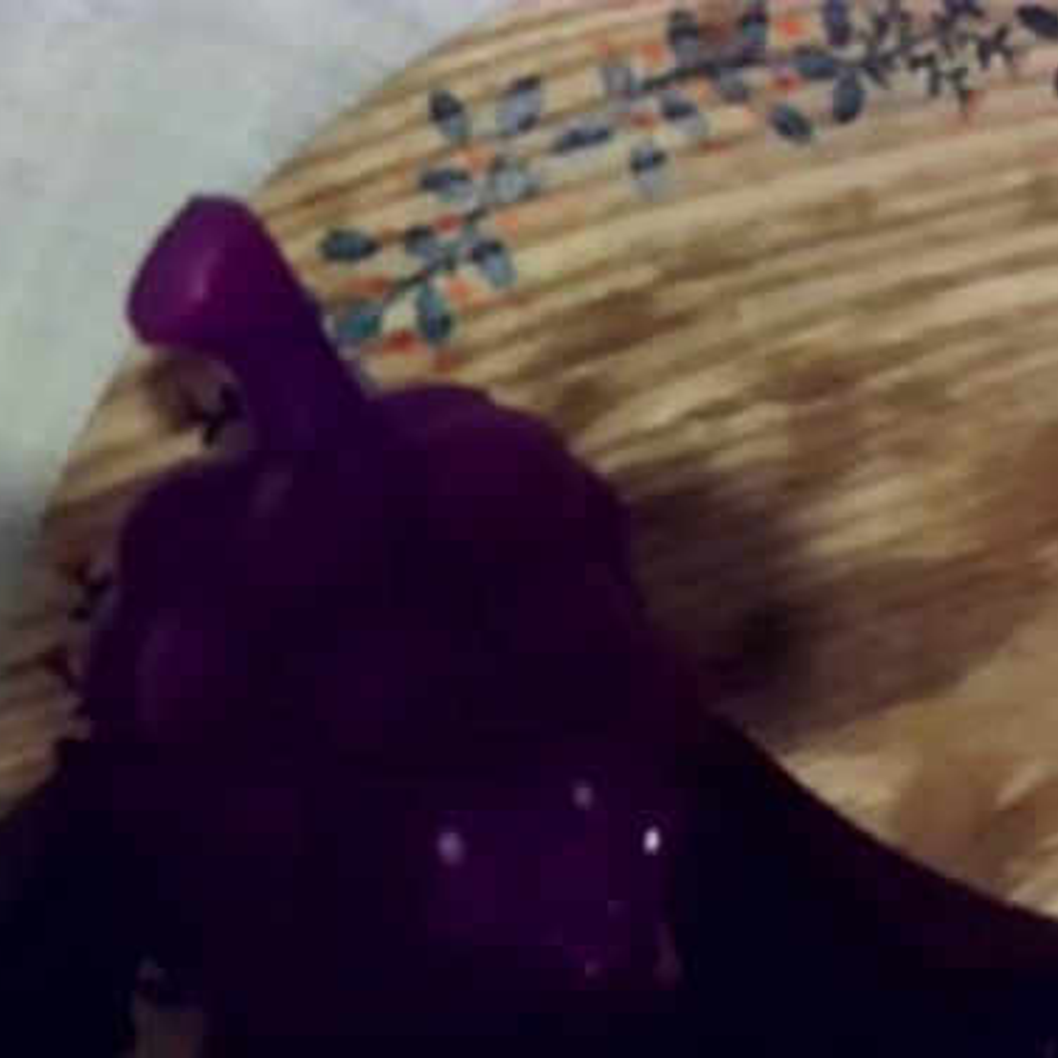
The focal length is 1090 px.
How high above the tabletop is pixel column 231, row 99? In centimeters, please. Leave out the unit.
0.0
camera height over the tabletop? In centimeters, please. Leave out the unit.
16.4
